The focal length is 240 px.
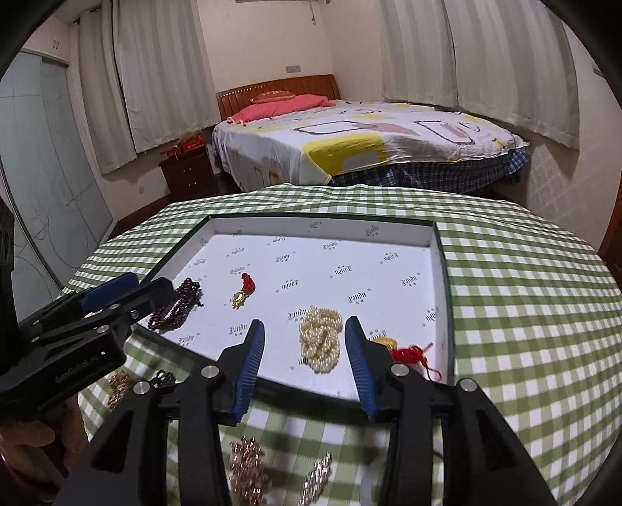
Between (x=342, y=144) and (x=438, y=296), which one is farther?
(x=342, y=144)

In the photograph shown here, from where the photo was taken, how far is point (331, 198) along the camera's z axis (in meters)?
0.44

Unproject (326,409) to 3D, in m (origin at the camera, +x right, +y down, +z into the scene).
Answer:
(0.017, 0.102, 0.148)

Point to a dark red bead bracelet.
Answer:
[177, 308]

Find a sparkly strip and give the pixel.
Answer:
(318, 479)

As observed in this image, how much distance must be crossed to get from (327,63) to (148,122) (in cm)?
205.8

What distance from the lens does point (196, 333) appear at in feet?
0.72

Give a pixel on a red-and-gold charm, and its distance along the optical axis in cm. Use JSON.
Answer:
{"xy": [244, 291], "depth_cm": 24.5}

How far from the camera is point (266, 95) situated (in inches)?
68.07

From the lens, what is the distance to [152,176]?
195.5cm

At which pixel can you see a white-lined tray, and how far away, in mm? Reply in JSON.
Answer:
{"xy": [322, 225], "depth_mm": 296}

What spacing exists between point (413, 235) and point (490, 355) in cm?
16.3

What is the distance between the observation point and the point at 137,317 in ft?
0.36

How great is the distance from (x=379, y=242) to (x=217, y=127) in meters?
2.19

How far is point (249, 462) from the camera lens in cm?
11.3

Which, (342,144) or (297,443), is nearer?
(297,443)

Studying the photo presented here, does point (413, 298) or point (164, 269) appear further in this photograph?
point (164, 269)

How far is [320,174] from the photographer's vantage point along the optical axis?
48.6 centimetres

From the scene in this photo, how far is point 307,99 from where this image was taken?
1.77 meters

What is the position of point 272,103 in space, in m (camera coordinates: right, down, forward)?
(-0.265, -1.440, 1.726)

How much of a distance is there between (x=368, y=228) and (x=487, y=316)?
17.0 centimetres

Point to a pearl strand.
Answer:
(322, 338)
